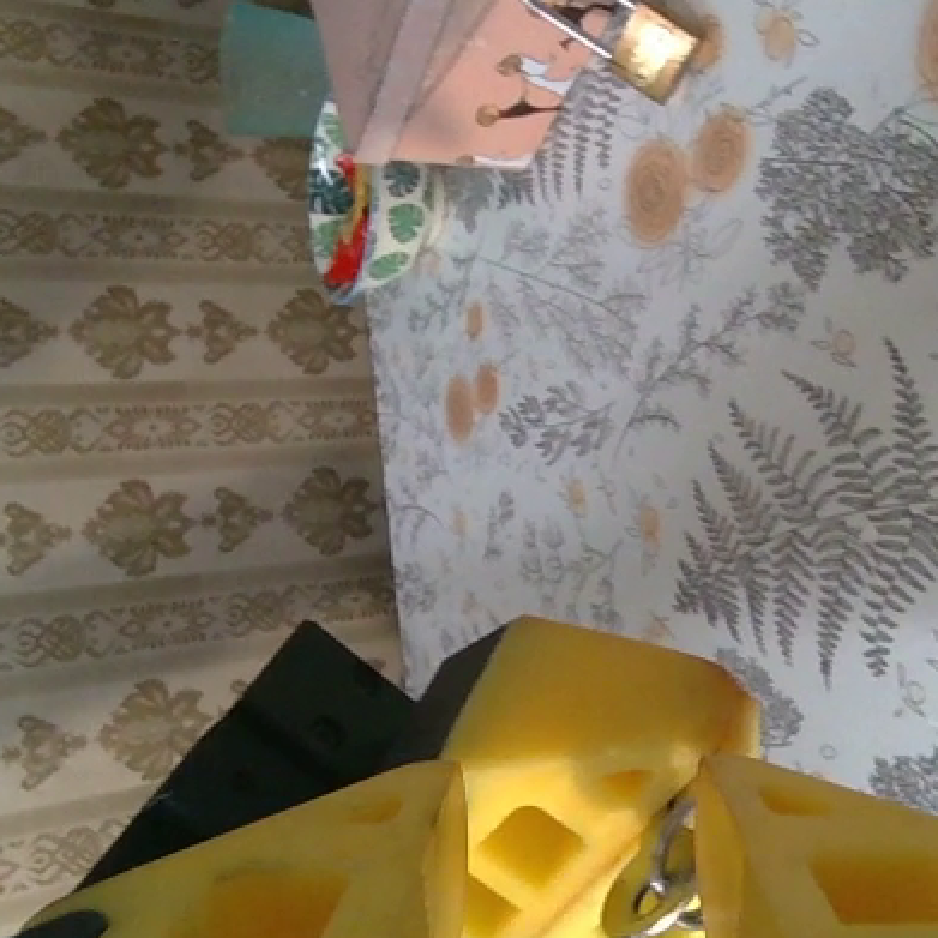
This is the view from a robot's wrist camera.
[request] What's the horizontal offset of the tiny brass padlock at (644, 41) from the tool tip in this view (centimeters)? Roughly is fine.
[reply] Right 3 centimeters.
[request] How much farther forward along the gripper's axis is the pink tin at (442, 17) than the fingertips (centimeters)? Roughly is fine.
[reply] 32 centimeters.
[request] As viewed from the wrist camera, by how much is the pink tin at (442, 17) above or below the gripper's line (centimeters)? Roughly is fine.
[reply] Up 7 centimeters.
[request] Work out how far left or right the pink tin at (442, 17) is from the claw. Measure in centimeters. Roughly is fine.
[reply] Left 5 centimeters.
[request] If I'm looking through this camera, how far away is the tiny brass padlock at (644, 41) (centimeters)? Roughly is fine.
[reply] 33 centimeters.
